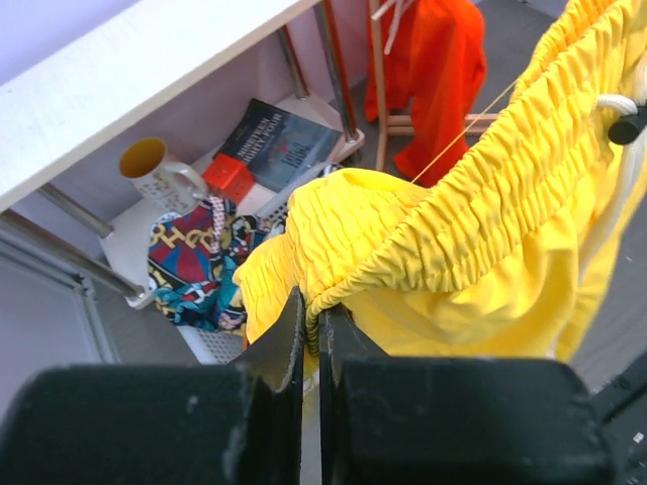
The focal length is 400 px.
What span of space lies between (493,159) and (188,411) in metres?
0.115

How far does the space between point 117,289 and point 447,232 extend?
618 millimetres

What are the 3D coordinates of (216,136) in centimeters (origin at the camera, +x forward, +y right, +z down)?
(78.1, -21.2, -21.3)

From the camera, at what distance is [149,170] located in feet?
2.151

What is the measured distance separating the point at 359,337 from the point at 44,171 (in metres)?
0.459

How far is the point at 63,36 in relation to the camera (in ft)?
1.764

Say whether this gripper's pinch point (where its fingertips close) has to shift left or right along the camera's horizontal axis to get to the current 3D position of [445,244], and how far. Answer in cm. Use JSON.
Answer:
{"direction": "right", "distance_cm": 4.1}

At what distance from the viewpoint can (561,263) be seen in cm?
14.2

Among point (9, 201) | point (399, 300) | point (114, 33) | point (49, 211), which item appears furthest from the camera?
point (49, 211)

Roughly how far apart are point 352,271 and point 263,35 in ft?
1.419

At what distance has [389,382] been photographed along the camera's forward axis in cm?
3.3

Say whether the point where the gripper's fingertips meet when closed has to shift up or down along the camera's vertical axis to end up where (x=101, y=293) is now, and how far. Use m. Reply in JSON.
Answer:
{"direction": "down", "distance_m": 0.076}

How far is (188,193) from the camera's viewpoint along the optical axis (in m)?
0.688

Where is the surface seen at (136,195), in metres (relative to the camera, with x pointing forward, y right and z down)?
(0.757, -0.359, -0.094)

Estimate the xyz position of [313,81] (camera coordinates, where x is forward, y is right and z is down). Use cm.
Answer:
(82.6, -2.2, -34.1)

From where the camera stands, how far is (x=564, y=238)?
137 mm

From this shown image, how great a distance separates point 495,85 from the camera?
2.606 feet

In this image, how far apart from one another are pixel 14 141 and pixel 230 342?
14.97 inches

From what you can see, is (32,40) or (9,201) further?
(32,40)

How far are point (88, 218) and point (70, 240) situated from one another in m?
0.055

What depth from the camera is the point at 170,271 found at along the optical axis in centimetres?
55.4

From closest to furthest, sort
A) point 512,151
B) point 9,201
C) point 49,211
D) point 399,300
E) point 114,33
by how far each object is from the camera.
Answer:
point 512,151 < point 399,300 < point 9,201 < point 114,33 < point 49,211

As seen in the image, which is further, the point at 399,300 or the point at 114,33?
the point at 114,33

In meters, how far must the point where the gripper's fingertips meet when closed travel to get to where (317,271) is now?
0.021

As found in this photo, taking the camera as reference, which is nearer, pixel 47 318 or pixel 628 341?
pixel 628 341

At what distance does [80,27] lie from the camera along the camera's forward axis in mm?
541

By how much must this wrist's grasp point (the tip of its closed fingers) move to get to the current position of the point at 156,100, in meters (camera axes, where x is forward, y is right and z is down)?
(0.294, -0.186, -0.180)
